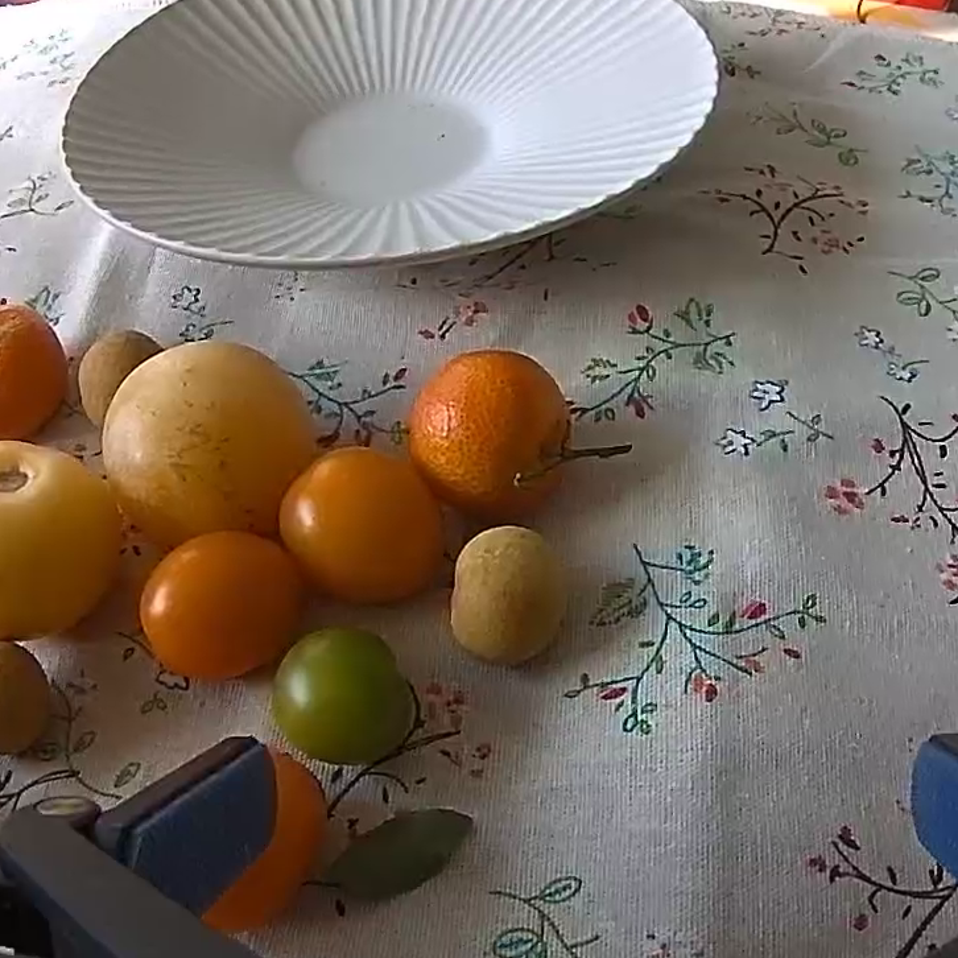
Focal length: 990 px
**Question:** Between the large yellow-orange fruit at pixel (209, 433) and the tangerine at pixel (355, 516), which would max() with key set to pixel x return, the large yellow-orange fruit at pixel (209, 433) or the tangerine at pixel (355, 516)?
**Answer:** the tangerine

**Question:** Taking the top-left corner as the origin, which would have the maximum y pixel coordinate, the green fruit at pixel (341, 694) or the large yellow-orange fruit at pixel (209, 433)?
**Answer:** the green fruit

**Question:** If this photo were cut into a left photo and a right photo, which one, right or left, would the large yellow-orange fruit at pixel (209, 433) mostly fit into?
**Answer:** left

